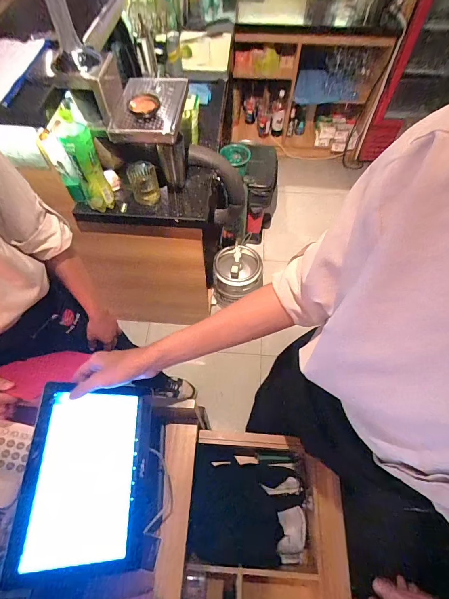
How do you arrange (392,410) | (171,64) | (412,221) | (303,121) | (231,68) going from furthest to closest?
(303,121) > (231,68) > (171,64) > (392,410) > (412,221)

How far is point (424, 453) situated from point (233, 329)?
0.884ft

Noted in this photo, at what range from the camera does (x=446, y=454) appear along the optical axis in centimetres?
24.8

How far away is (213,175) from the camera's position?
1.08m

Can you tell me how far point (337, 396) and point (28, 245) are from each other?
0.60 metres

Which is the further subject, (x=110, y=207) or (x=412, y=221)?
(x=110, y=207)

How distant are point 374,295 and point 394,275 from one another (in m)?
0.02

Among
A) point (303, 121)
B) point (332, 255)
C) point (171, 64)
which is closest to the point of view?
point (332, 255)

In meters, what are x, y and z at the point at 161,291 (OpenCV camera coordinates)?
(-0.275, -0.036, 1.393)

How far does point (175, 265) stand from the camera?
1.22 meters

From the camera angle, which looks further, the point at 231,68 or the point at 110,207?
the point at 231,68

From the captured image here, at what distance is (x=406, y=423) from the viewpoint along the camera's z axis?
10.95 inches

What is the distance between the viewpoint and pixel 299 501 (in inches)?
27.65

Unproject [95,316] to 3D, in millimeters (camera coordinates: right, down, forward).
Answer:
(-326, 42, 801)

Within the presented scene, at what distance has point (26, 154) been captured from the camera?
2.600 feet

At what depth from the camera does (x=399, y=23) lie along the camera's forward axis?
1.62 metres

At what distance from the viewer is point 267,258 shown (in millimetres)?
1881

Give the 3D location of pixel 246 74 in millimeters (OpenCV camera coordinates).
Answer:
(119, -1193, 1702)

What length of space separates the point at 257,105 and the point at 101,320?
177.8 centimetres

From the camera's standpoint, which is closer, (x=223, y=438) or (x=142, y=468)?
(x=142, y=468)

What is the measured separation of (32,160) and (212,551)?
1.00 m

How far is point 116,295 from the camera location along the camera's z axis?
4.636 feet

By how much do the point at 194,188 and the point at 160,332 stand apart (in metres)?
0.86
